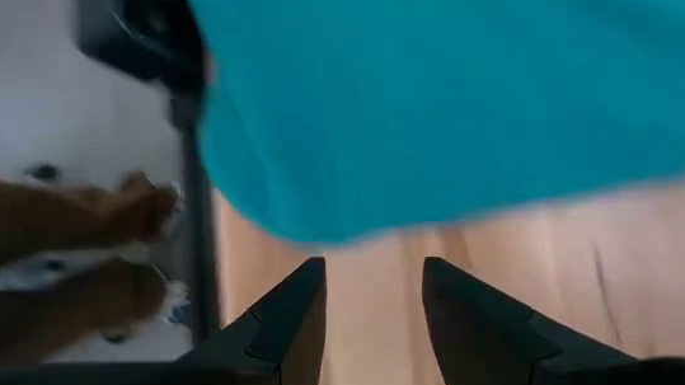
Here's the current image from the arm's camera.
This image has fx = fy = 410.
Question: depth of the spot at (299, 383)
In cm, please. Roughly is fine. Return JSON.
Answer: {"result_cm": 7}

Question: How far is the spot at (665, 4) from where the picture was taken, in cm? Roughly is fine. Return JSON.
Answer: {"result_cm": 15}

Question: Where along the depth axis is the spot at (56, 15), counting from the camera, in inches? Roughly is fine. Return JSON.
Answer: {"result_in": 56}

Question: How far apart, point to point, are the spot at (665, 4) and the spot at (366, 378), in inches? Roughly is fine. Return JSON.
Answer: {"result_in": 7}

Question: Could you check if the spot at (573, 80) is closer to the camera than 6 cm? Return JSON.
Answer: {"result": false}

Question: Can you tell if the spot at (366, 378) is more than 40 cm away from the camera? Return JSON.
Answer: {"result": false}

